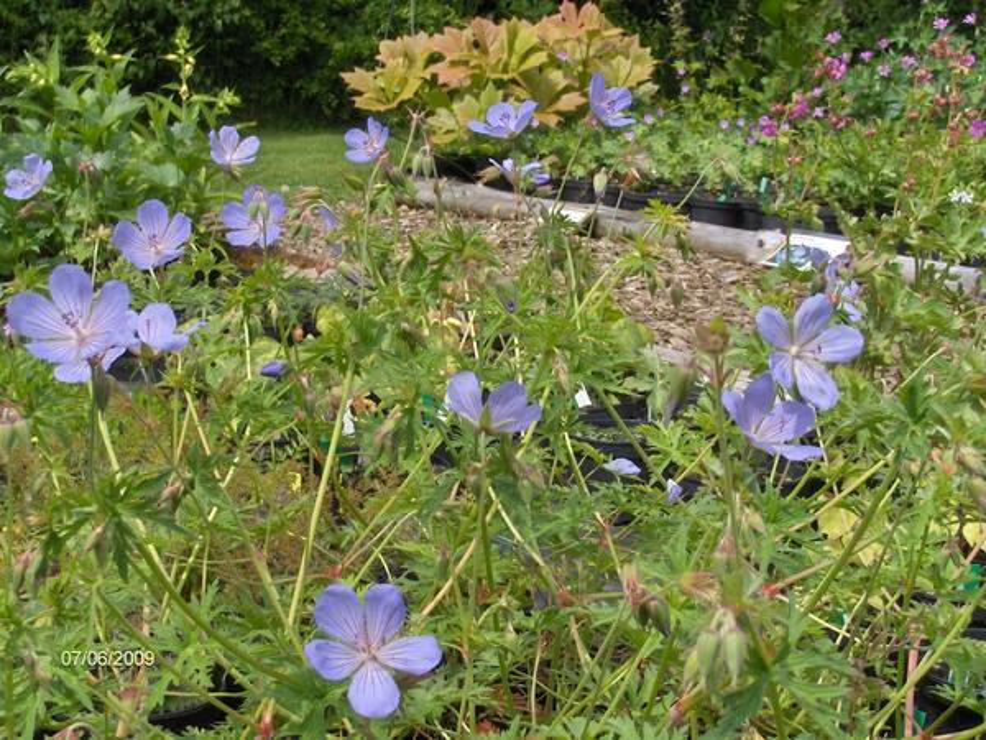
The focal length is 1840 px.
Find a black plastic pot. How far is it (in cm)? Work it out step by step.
Pixel: (199, 709)
Edges: (155, 726), (240, 688)
Span in pixels = sqrt((240 - 155)^2 + (726 - 688)^2) = 93 px
Physical span ≈ 6.5 cm
Depth = focal length * physical span / span in pixels = 1840 * 6.5 / 93 = 128.6 cm
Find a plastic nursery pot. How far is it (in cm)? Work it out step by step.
Pixel: (636, 410)
Edges: (579, 420), (697, 400)
Span in pixels = sqrt((697 - 579)^2 + (420 - 400)^2) = 120 px
Physical span ≈ 11.6 cm
Depth = focal length * physical span / span in pixels = 1840 * 11.6 / 120 = 177.9 cm
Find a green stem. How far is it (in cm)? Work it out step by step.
Pixel: (317, 502)
Edges: (291, 627), (350, 367)
Span in pixels = sqrt((350 - 291)^2 + (627 - 367)^2) = 267 px
Physical span ≈ 16.3 cm
Depth = focal length * physical span / span in pixels = 1840 * 16.3 / 267 = 112.3 cm
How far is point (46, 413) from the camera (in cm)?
111.1
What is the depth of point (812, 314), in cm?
101.2
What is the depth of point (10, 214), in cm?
200.3
